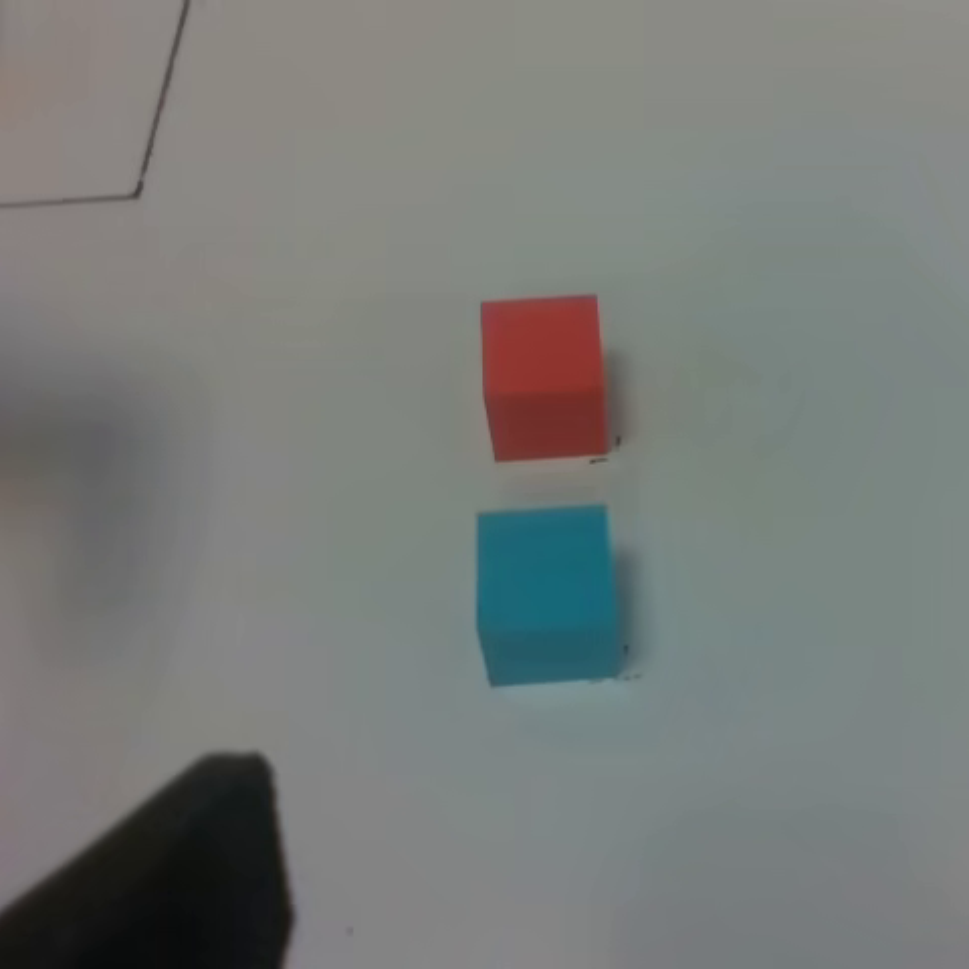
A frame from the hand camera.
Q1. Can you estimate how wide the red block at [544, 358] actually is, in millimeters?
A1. 39 millimeters.

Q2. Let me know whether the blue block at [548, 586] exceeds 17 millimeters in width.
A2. Yes.

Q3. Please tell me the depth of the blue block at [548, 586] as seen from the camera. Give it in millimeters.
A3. 359 millimeters.

